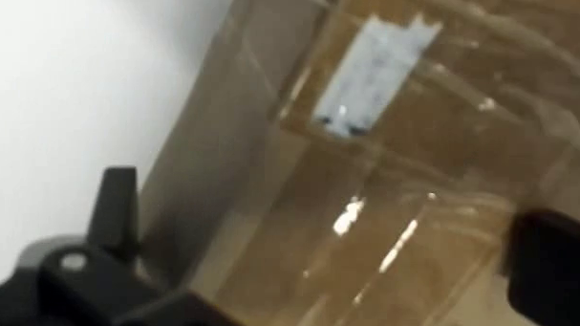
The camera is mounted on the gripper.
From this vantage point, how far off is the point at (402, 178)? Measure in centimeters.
Depth: 14.5 centimeters.
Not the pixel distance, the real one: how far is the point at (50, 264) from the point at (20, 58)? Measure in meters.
Approximately 0.135 meters.
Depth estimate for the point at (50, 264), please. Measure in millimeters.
It's about 112 millimeters away.
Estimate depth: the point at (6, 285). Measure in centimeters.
It's about 11.3 centimeters away.
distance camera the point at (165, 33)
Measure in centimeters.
That's 21.9 centimeters.
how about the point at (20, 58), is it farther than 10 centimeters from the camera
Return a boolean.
True
